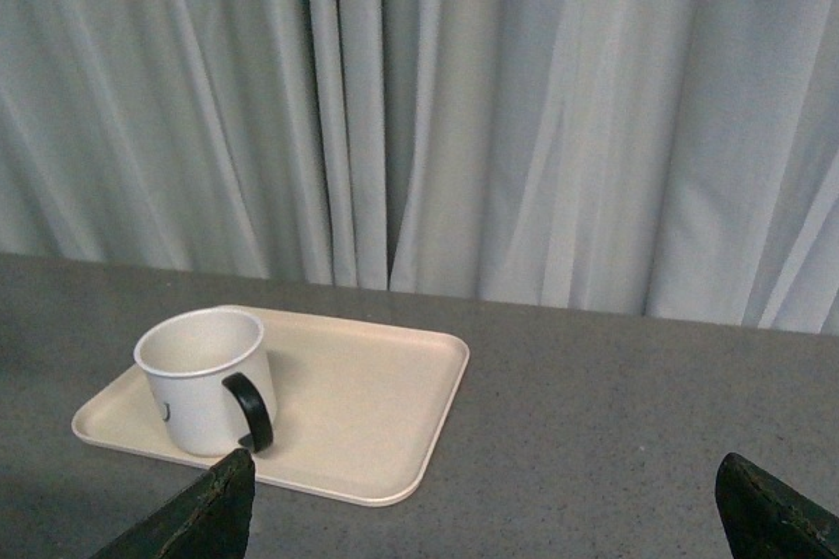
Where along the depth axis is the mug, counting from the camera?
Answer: 0.394 m
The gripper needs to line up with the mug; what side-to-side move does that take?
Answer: 0.161 m left
